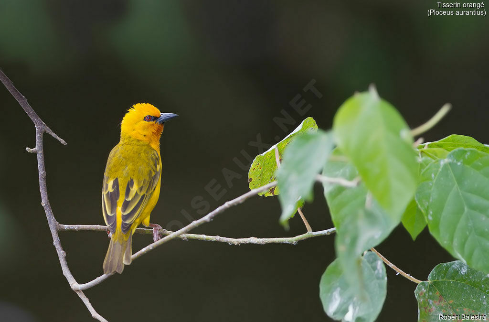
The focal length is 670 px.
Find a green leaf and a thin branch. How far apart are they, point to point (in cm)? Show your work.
Green leaf: at (354, 217), depth ≈ 41.1 cm
Thin branch: at (206, 238), depth ≈ 63.8 cm
Gap in the image plane ≈ 11.0 cm
Depth gap = 63.8 - 41.1 = 22.7 cm
Straight-line distance = √(gap in the image plane² + depth gap²) = √(11.0² + 22.7²) = 25.2 cm
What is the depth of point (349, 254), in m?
0.399
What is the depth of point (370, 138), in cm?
40.3
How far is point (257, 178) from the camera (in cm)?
66.1
